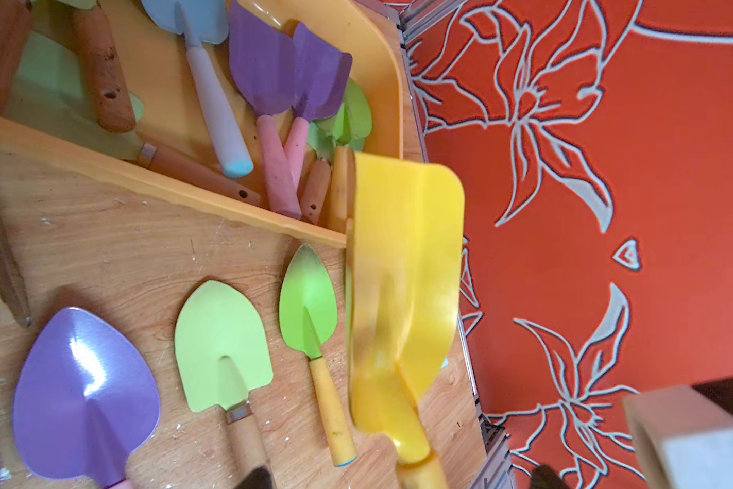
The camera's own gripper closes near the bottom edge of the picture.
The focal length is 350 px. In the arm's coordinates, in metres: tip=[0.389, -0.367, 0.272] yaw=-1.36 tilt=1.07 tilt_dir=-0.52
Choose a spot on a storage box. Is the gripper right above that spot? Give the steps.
Storage box: at (198, 194)
Going straight down, the gripper lands at: (134, 421)
Error right in the image: about -0.003 m
Error up in the image: about 0.139 m
Image right, in the arm's axes = (cos(yaw), sin(yaw)) = (cos(-1.36), sin(-1.36)) = (0.209, -0.978)
Image up, in the arm's axes = (-sin(yaw), cos(yaw)) = (0.978, 0.209)
Move = error right * image right + error up * image up = -0.003 * (0.209, -0.978) + 0.139 * (0.978, 0.209) = (0.135, 0.032) m
Target = tip + move = (0.389, -0.367) + (0.135, 0.032) = (0.524, -0.335) m
Distance to move = sqrt(0.135^2 + 0.032^2) = 0.139 m
Lined up (within 0.02 m)? 0.139 >= 0.02, so no
